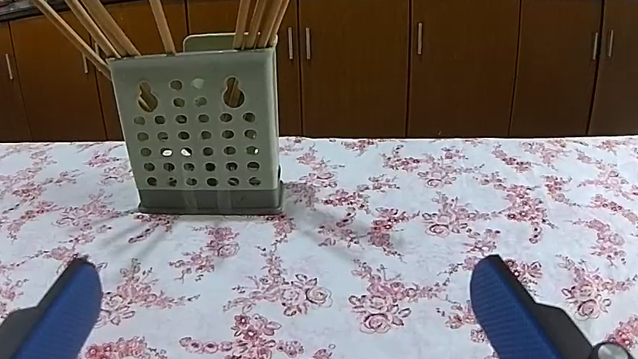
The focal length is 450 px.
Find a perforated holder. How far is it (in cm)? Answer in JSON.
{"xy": [197, 112], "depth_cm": 34.5}
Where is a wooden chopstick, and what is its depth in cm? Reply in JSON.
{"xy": [242, 20], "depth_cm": 30.4}
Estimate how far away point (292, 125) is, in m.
1.603
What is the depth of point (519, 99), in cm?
151.3
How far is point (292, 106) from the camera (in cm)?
157.4
